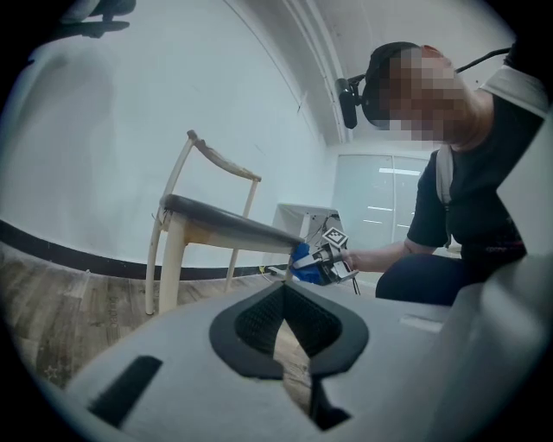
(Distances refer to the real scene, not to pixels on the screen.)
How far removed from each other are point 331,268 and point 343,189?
2.341 m

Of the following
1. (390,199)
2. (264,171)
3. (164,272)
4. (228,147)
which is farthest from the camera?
(390,199)

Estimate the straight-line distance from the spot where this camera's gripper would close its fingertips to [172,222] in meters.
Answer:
0.165

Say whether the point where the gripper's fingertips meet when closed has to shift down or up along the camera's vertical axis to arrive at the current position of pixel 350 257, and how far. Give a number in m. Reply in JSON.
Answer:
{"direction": "down", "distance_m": 0.060}

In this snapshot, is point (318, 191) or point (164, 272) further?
point (318, 191)

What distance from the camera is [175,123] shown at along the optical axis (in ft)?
1.598

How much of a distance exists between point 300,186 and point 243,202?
101.2cm

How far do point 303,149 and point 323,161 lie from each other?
0.972 metres

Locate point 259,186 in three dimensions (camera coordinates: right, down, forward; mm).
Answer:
(-176, -296, 1122)

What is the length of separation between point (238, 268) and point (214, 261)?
9.56 inches

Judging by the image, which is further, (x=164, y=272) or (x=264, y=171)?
(x=264, y=171)

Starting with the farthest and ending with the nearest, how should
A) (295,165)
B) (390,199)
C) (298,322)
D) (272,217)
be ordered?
(390,199) > (295,165) > (272,217) > (298,322)

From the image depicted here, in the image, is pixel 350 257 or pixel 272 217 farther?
pixel 272 217

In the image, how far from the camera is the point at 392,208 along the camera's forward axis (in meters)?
1.808

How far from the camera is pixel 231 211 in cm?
90.8

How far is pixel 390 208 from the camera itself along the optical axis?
1.821 metres

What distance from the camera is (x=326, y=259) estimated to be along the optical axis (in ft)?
1.182

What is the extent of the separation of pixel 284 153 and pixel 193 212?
1.426 metres

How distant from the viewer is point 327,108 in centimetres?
206.3

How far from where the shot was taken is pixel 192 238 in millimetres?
164

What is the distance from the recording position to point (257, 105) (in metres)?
0.924

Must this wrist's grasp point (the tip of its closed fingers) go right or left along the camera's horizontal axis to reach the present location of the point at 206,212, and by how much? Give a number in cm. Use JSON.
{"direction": "left", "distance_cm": 10.5}

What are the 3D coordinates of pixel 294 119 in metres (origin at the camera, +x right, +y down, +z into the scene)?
(0.187, -1.297, 1.421)

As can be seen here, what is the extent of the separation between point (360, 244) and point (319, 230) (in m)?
1.053

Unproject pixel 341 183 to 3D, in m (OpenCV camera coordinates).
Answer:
(1.209, -0.719, 2.344)

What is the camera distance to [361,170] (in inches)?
86.96

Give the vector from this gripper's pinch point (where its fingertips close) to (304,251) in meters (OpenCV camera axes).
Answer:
(0.067, 0.041, 0.270)
